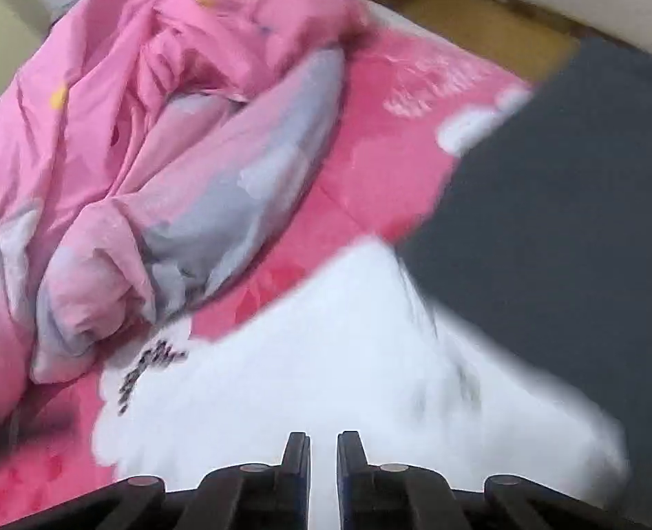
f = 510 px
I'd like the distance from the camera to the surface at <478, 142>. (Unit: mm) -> 346 mm
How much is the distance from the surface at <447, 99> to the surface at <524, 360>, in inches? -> 21.5 in
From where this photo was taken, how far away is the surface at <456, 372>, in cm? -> 25.6 cm
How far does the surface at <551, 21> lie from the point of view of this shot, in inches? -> 62.1 in
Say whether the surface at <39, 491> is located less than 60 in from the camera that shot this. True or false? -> True
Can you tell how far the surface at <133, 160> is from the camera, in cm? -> 78.1 cm
